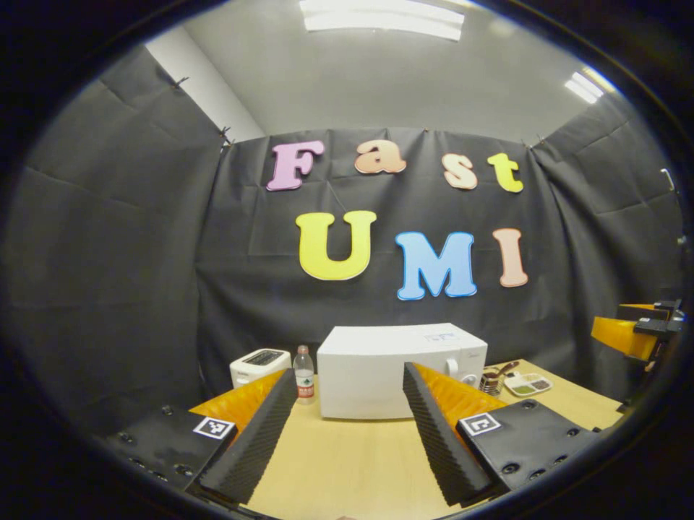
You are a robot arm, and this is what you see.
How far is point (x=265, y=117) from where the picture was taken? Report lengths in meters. 2.182 meters.
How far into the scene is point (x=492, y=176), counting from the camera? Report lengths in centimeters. 104.5 centimeters.
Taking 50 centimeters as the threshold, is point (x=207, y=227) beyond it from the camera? Yep.
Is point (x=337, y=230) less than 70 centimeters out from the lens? Nope.
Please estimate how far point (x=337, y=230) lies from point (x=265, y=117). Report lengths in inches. 93.4 inches.
